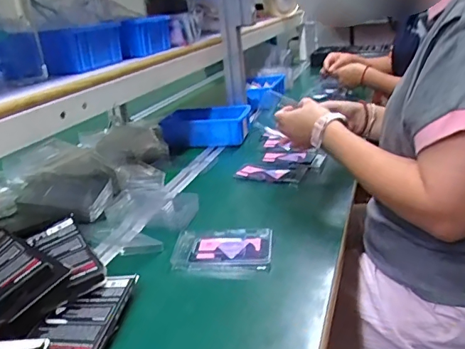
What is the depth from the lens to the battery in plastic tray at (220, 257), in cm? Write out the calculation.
Opposite edges: (170, 256), (271, 253)
Actual span across the line of sight ≈ 13.2 cm
Span in the image = sqrt((271 - 170)^2 + (256 - 253)^2) = 101 px
Focal length ≈ 460 px
Distance from the camera = focal length * actual span / span in the image = 460 * 13.2 / 101 = 60.1 cm
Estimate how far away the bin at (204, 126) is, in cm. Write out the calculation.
Opposite edges: (161, 129), (249, 124)
Actual span across the line of sight ≈ 21.5 cm
Span in the image = sqrt((249 - 161)^2 + (129 - 124)^2) = 88 px
Distance from the camera = focal length * actual span / span in the image = 460 * 21.5 / 88 = 112.4 cm
